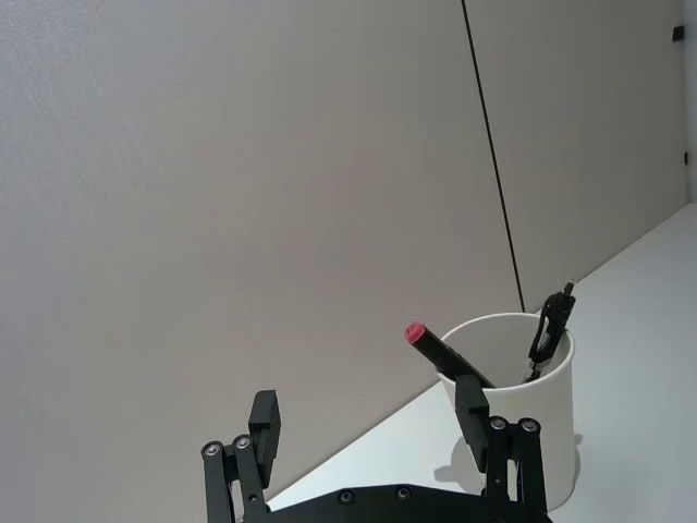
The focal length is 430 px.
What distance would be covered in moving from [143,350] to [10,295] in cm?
8.1

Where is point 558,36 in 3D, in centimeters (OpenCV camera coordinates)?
(23.5, -24.7, 48.0)

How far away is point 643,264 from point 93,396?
633mm

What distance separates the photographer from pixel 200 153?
294 millimetres

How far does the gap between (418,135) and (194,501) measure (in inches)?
13.81

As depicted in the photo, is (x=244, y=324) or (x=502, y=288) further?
(x=502, y=288)

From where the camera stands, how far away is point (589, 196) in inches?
21.58

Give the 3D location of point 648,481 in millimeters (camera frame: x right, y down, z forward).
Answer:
(205, 155, 293)

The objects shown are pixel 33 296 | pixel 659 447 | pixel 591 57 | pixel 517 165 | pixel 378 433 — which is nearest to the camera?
pixel 33 296

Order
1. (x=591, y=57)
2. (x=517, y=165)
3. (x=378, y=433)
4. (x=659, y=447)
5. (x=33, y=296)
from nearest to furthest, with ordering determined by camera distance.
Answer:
(x=33, y=296)
(x=659, y=447)
(x=378, y=433)
(x=517, y=165)
(x=591, y=57)

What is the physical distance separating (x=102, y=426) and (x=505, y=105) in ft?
1.492

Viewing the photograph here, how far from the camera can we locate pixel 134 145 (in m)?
0.272

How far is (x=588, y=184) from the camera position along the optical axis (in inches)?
21.45

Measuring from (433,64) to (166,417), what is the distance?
0.367 meters

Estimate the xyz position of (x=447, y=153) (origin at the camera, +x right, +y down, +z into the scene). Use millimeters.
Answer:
(93, -98, 413)

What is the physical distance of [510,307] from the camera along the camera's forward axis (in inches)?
19.15

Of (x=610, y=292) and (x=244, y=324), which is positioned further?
(x=610, y=292)

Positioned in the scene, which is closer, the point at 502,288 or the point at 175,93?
the point at 175,93

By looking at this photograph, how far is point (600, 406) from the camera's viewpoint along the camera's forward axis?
1.195 ft

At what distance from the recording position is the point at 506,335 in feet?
1.006

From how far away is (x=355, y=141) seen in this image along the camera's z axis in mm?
358

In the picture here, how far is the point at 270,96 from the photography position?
316mm

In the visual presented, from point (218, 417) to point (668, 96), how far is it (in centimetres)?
73.9
